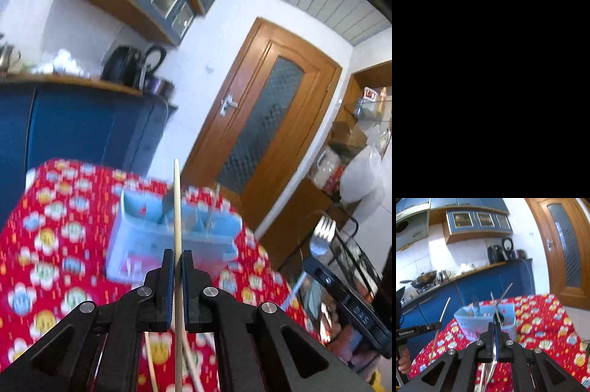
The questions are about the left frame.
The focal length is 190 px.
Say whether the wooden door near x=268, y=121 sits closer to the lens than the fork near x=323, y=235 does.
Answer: No
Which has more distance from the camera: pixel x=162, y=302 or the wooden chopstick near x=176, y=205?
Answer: The wooden chopstick near x=176, y=205
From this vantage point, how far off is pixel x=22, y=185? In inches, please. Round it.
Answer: 17 inches
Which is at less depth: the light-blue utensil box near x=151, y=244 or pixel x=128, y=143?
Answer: The light-blue utensil box near x=151, y=244
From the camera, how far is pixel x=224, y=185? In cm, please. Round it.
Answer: 162 centimetres
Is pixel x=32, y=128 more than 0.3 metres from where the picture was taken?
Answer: Yes
